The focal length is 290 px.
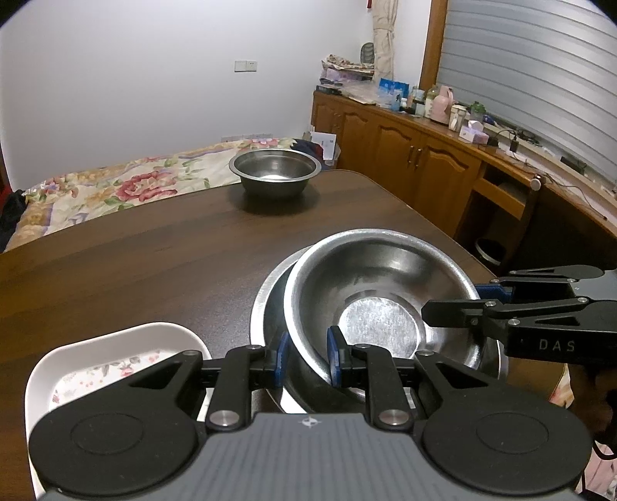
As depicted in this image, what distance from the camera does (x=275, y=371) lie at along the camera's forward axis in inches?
3.93

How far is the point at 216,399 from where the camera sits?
0.064m

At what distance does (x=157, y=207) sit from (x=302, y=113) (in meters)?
2.167

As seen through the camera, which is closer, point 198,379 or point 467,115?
point 198,379

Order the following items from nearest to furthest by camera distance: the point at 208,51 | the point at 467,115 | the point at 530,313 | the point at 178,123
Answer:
the point at 530,313, the point at 467,115, the point at 208,51, the point at 178,123

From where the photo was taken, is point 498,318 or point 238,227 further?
point 238,227

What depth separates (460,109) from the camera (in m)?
1.244

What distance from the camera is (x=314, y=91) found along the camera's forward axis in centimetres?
206.0

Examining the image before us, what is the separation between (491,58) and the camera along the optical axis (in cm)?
112.0

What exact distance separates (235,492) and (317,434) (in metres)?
0.022

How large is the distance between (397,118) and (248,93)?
1157mm

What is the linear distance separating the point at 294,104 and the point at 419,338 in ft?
7.662

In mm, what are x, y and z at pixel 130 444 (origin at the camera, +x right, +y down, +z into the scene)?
(-39, 38, 43)

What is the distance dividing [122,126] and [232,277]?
2018mm

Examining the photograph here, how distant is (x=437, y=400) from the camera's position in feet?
0.218

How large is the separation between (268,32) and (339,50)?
633 millimetres

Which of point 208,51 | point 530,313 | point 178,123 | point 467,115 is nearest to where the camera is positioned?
point 530,313

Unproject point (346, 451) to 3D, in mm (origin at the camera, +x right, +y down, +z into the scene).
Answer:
(7, 38, 50)

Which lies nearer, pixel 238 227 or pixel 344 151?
pixel 238 227

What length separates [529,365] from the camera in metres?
0.208

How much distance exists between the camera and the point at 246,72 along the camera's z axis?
1727mm

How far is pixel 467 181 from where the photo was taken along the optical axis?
3.855 ft

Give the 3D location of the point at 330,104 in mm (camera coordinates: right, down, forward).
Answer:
(147, -1235, 1916)
